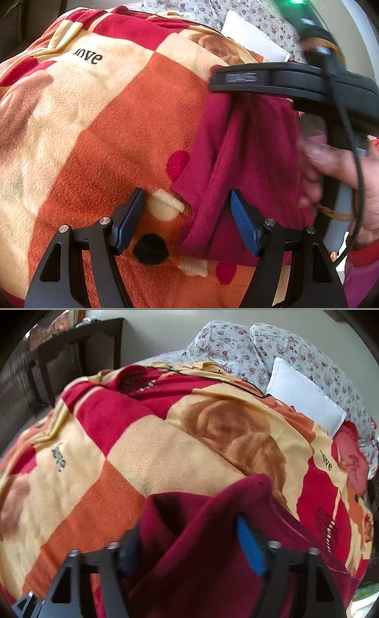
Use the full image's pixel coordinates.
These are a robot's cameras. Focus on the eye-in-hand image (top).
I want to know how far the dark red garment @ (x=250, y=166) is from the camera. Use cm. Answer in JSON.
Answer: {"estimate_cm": 14.0}
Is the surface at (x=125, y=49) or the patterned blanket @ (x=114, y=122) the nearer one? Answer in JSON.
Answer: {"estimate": "patterned blanket @ (x=114, y=122)"}
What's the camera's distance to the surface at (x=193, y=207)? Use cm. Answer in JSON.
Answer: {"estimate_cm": 12.1}
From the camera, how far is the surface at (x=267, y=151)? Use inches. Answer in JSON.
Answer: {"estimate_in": 6.6}
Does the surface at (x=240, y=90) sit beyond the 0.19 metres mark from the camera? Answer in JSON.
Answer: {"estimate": false}
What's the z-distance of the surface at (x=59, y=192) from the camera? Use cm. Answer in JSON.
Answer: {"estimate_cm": 7.8}
